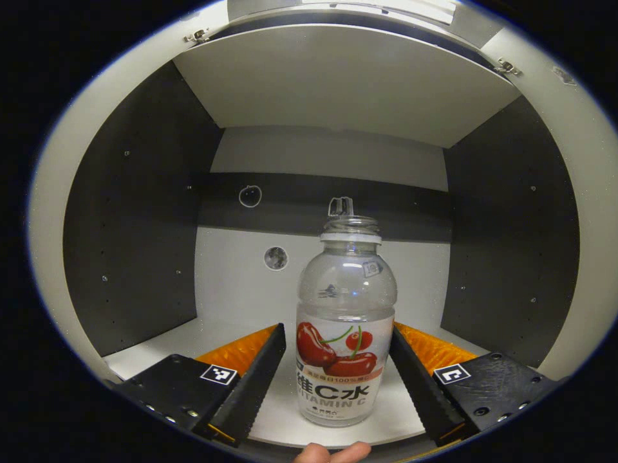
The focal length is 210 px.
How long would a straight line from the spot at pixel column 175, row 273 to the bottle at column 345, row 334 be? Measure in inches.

roughly 11.7 inches

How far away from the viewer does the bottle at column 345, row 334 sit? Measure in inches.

roughly 3.5 inches

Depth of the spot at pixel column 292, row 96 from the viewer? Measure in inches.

roughly 10.4 inches

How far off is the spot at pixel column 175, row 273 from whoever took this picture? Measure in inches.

roughly 10.8 inches

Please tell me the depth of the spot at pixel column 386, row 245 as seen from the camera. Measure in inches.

roughly 13.0 inches

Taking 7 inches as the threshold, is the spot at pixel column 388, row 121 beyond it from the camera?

yes

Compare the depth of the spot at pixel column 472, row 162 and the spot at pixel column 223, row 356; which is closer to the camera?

the spot at pixel column 223, row 356

